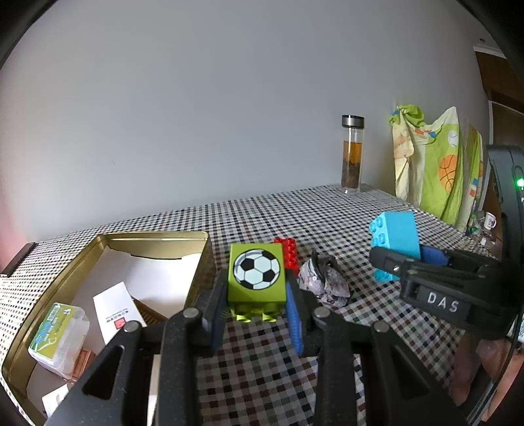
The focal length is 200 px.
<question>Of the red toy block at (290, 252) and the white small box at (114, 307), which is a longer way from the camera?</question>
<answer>the red toy block</answer>
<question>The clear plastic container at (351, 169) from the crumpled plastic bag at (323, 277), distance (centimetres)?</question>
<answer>40.1 cm</answer>
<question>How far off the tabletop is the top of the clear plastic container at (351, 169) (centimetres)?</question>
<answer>20.1 cm</answer>
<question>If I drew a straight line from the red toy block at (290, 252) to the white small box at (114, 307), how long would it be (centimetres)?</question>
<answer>20.7 cm</answer>
